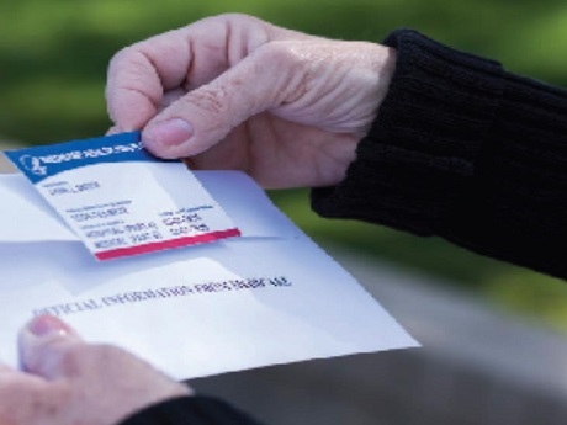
The range from the camera to the medicare id card @ 123,196 is 79 centimetres.
Judging from the image, the medicare id card @ 123,196 is about 10 centimetres long.
